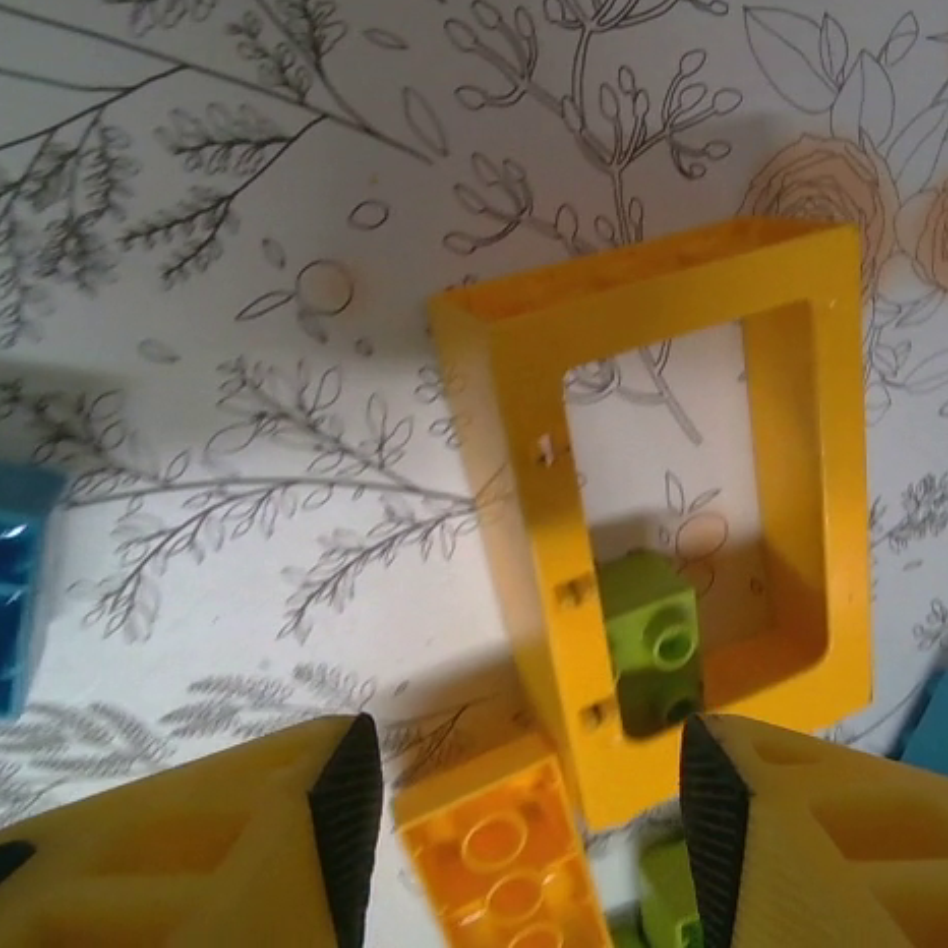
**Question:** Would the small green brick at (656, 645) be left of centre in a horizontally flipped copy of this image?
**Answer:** Yes

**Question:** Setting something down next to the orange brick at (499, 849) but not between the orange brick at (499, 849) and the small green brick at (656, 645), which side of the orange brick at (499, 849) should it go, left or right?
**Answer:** Left

